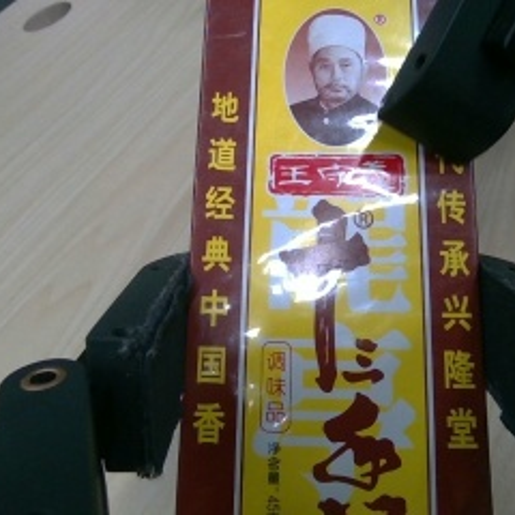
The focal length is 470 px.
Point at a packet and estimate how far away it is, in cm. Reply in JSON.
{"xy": [335, 398], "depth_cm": 7.9}
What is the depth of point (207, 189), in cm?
8.7
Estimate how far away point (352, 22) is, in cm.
9.3
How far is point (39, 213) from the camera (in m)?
0.264
